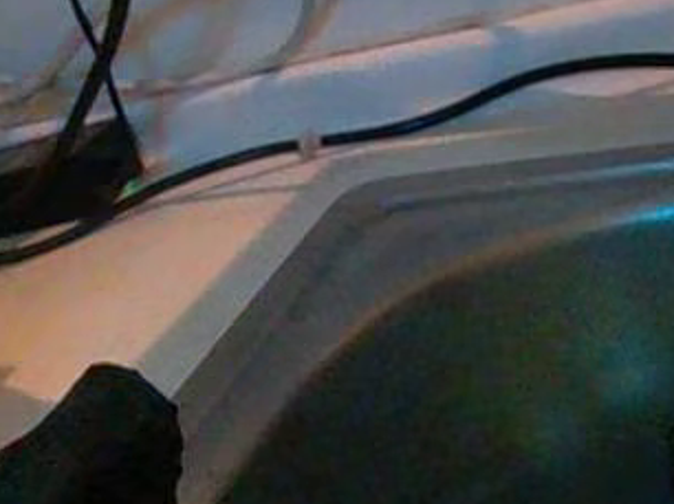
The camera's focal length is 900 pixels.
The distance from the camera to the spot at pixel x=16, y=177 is 459 mm.
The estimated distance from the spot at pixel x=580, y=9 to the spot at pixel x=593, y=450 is 179 mm.
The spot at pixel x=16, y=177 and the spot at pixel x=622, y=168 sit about 301 mm from each other.
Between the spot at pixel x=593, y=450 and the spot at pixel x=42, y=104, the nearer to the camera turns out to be the spot at pixel x=593, y=450.
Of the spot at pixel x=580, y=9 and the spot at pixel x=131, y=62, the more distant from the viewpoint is the spot at pixel x=131, y=62.
